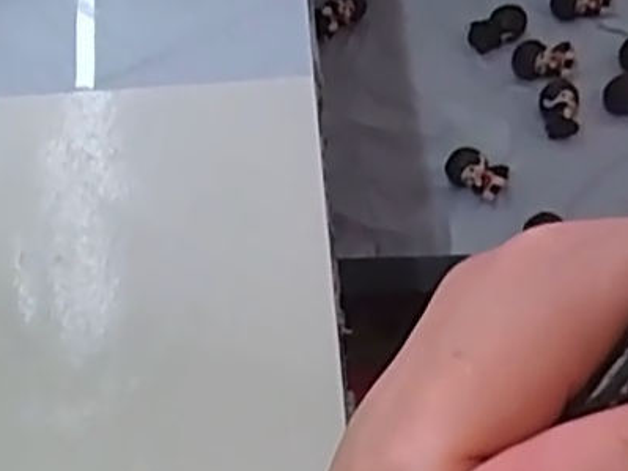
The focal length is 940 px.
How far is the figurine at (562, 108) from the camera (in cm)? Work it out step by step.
Endpoints: (558, 77), (559, 140)
Actual size ≈ 4.2 cm
Size in pixels = √((559 - 558)² + (140 - 77)²) = 63 px
Depth = focal length · actual size / size in pixels = 940 · 4.2 / 63 = 62.7 cm
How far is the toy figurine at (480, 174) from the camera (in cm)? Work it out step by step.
Endpoints: (446, 160), (507, 185)
Actual size ≈ 4.3 cm
Size in pixels = √((507 - 446)² + (185 - 160)²) = 66 px
Depth = focal length · actual size / size in pixels = 940 · 4.3 / 66 = 61.2 cm
